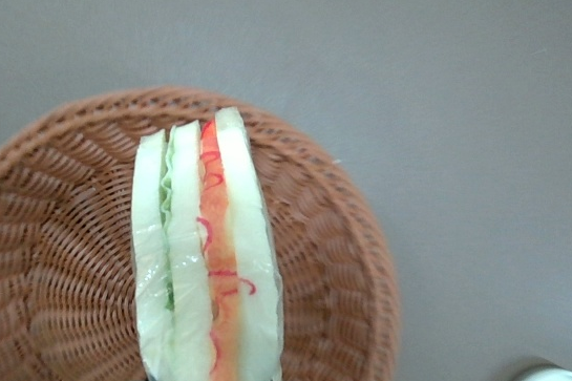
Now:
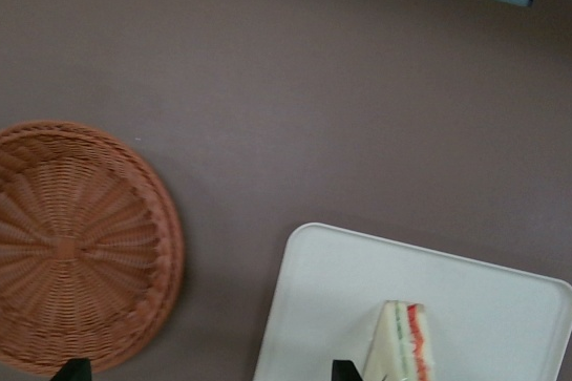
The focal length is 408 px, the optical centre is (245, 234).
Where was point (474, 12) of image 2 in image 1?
out of view
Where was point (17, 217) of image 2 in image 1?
[101, 236]
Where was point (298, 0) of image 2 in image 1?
out of view
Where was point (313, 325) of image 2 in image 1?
out of view
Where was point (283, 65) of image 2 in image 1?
out of view
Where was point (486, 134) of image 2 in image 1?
out of view
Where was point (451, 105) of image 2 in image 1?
out of view
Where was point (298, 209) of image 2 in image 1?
[546, 339]
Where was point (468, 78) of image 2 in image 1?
out of view
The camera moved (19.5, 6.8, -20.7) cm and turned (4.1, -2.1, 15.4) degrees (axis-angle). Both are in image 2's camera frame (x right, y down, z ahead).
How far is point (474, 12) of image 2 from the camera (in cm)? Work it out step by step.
Same point in image 1: out of view, so can't triangulate
Depth ~ 48.7 cm
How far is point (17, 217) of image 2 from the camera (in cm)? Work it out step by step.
Same point in image 1: (101, 236)
Lens distortion: small
Corrected for the turn = (101, 236) rotated by (-4.1, 2.1, -15.4) degrees = (126, 301)
Disparity in x = 126 - 17 = 109 px
Pixels from centre = 126 - 245 = -119 px
Depth = (focal length * move right - pixels from centre * move ahead) / disparity = (408 * 19.5 - (-119) * (-20.7)) / 109 = (7956 - 2463.3) / 109 = 5492.7 / 109 = 50.4 cm
